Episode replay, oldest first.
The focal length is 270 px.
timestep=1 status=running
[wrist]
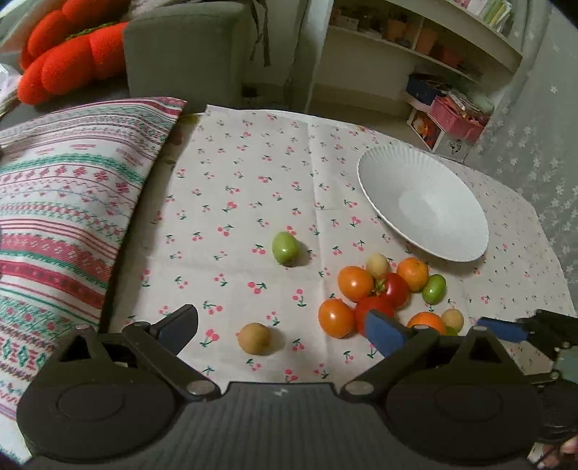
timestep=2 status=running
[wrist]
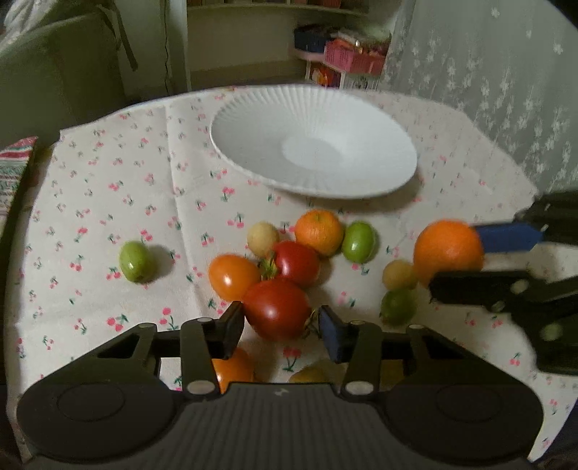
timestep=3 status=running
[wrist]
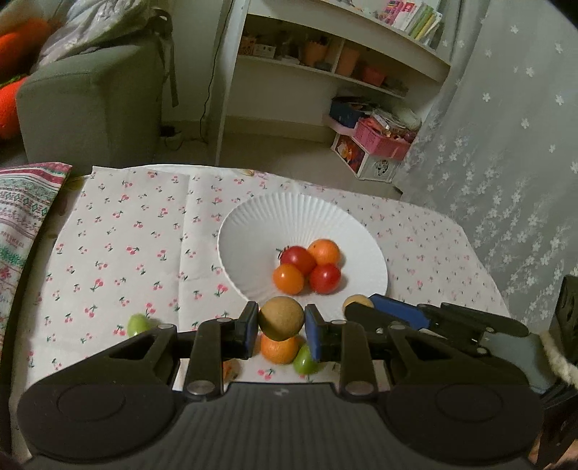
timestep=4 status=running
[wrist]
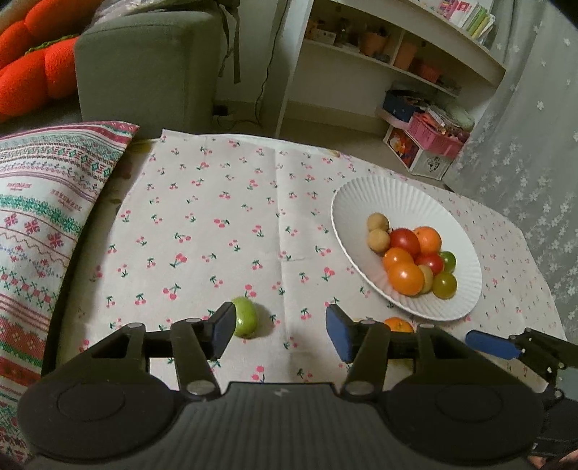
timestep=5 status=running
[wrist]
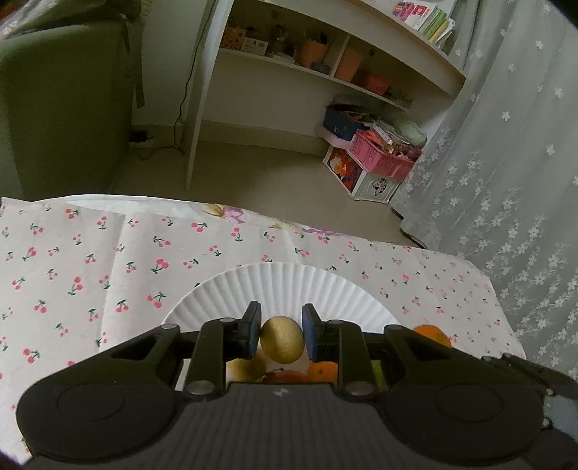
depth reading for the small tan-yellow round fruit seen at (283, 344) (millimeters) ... 133
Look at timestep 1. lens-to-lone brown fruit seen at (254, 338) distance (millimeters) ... 205
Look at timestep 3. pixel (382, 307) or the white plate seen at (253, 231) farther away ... white plate seen at (253, 231)
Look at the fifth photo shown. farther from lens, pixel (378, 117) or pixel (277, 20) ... pixel (378, 117)
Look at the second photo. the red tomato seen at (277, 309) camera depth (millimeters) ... 140
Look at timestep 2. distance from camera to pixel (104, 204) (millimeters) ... 226
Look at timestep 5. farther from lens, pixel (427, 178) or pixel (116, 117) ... pixel (427, 178)
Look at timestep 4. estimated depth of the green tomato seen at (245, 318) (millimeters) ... 206
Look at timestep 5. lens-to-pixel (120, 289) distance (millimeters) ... 199
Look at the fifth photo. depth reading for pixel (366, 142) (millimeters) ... 1020
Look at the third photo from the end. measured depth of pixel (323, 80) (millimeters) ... 1188
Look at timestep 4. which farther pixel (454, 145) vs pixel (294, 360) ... pixel (454, 145)
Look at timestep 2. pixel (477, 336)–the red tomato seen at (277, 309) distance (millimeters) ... 177
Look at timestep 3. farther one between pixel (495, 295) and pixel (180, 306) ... pixel (495, 295)
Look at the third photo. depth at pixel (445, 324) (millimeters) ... 178
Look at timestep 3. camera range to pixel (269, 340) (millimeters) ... 248
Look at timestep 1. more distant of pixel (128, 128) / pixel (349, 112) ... pixel (349, 112)
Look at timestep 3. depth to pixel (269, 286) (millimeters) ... 298
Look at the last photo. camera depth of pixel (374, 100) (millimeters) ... 1153
